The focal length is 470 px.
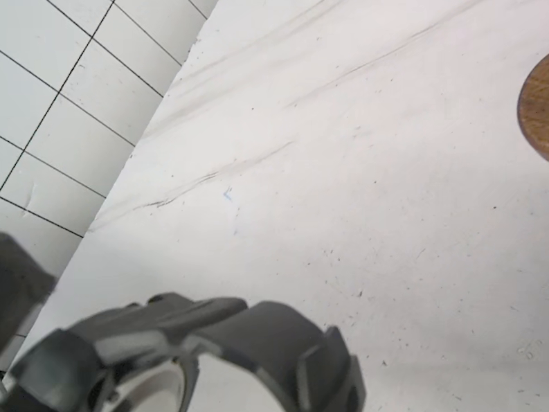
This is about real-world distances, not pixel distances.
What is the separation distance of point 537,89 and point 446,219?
11.3 centimetres

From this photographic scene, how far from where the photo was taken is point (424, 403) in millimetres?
248

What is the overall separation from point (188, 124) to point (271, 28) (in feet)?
0.481

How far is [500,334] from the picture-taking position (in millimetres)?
236

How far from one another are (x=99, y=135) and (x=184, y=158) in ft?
0.639

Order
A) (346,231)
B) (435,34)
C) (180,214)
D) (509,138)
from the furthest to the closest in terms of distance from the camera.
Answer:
(180,214), (435,34), (346,231), (509,138)

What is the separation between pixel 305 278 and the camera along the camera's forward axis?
354mm

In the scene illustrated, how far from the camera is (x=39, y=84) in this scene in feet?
2.131

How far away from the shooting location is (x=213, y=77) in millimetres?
615

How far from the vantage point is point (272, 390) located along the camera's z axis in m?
0.073

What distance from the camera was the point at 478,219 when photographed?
0.909ft

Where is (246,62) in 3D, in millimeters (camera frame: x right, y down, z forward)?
(-29, -155, 574)

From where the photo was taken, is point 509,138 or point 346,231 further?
point 346,231

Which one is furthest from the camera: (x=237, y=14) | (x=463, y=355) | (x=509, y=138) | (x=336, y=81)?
(x=237, y=14)

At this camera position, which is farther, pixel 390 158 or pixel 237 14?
pixel 237 14

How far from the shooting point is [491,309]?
246mm

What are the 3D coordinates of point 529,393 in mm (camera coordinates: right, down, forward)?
(129, 89, 213)

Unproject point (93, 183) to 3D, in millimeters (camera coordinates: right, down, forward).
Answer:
(-247, -25, 702)

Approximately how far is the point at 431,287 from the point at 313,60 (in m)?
0.280

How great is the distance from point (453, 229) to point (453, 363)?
80mm

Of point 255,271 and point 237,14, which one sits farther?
point 237,14

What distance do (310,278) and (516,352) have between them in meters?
0.161

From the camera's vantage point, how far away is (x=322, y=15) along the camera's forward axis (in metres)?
0.509
